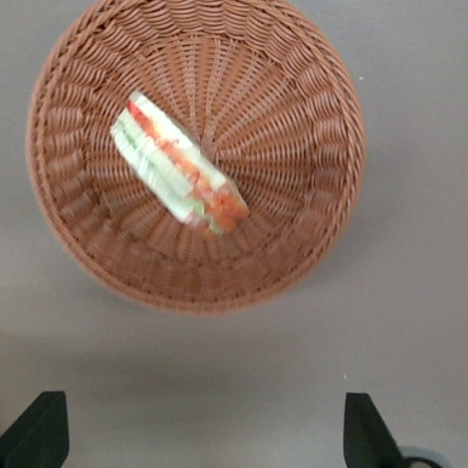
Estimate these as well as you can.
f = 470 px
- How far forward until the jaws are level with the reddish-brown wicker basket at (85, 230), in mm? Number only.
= 289
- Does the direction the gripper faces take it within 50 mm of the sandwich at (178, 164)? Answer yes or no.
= no
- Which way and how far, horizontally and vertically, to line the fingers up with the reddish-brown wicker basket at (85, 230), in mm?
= left by 137; up by 22
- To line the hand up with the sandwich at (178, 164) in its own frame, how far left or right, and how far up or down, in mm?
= left by 37; up by 83
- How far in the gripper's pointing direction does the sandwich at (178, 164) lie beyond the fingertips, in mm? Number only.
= 213
